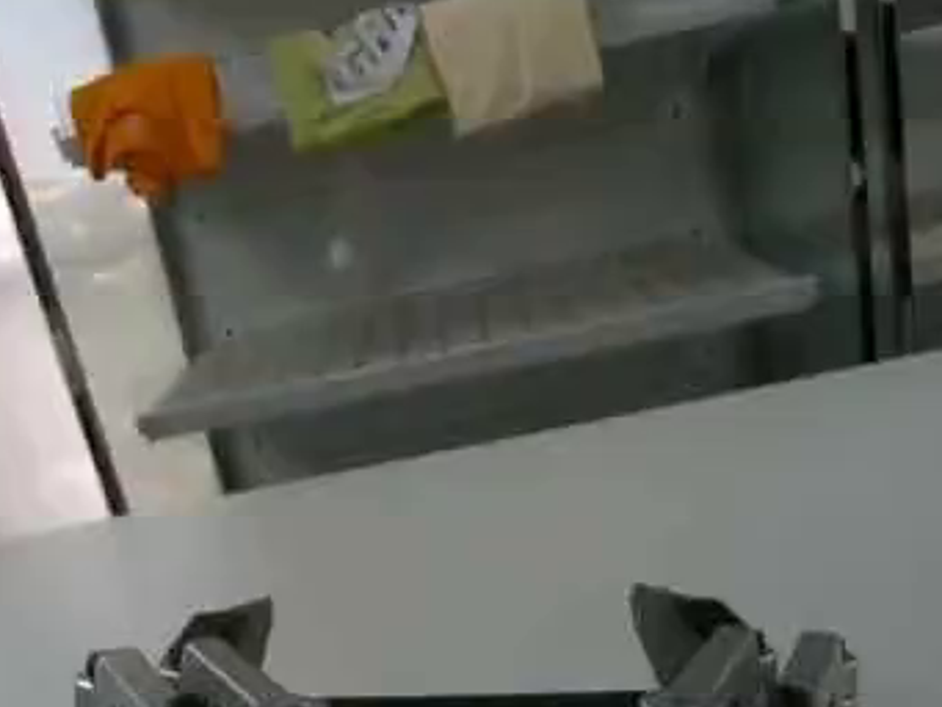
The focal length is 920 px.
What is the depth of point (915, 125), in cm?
141.0
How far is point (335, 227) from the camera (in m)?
1.52
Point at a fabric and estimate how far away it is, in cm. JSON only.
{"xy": [509, 28], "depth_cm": 108.0}
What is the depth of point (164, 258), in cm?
153.7
